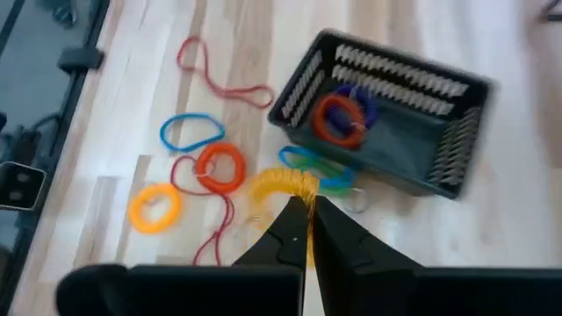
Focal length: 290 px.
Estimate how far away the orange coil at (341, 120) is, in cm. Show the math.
Real size ≈ 5.0 cm
Edges: (314, 111), (365, 129)
Size in the image = √((365 - 314)² + (129 - 111)²) = 54 px
Distance from the camera = focal length · real size / size in the image = 290 · 5.0 / 54 = 26.9 cm
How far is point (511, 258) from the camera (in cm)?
23.2
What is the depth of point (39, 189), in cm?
29.8
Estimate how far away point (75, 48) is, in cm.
35.6
